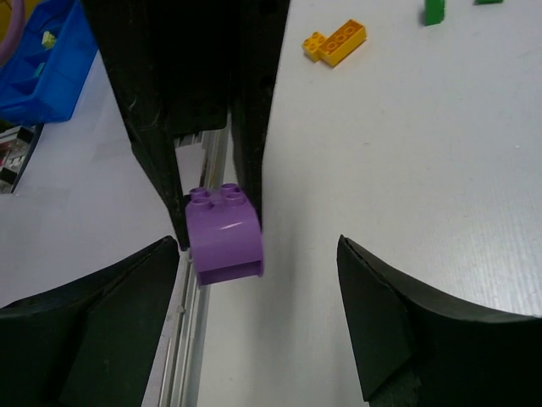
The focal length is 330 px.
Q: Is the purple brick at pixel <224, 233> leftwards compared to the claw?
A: Yes
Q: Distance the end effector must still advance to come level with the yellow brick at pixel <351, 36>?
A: About 0.399 m
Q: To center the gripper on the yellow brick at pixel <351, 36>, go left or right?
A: Right
